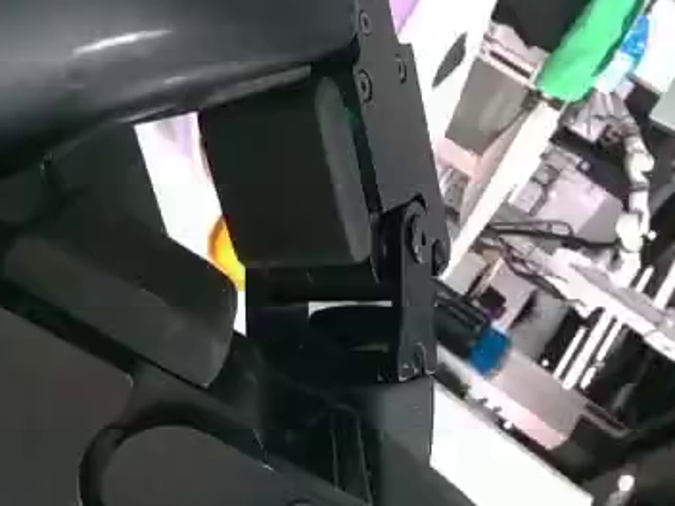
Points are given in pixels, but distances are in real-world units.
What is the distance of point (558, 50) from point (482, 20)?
306mm

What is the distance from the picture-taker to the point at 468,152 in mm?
1535

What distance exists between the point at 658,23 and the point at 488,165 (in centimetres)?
83.7

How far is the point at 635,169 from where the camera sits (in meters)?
2.28

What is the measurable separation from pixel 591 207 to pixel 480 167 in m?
3.25

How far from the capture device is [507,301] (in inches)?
221.70

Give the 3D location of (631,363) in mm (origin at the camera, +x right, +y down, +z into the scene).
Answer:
(2117, 796, 5344)

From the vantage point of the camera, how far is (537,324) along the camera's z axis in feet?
17.97

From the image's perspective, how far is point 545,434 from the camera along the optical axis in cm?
531.5

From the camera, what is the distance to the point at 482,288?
5749 mm

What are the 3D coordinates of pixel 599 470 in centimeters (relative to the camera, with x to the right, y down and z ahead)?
(187.7, 156.7, 533.5)

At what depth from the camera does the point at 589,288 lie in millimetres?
2617

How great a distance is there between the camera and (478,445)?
4.13 m

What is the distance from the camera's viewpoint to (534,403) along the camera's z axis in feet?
17.55

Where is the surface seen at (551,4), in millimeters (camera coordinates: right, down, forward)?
(269, -314, 935)
